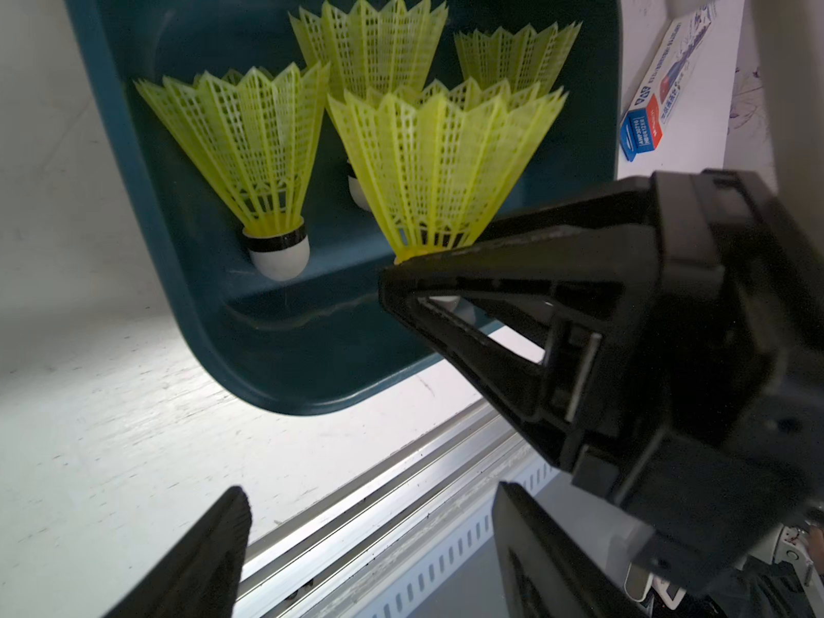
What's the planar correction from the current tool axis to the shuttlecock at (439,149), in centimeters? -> Right by 1.9 cm / up by 8.0 cm.
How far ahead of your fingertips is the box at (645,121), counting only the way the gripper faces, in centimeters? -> Approximately 29.7 cm.
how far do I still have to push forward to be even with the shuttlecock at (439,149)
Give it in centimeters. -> Approximately 5.5 cm.
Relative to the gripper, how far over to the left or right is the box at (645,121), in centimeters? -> Right by 25.0 cm.
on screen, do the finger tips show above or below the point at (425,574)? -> Above.
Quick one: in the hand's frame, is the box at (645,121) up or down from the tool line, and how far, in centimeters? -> Up by 8.5 cm.
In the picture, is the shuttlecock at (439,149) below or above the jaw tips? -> Above.
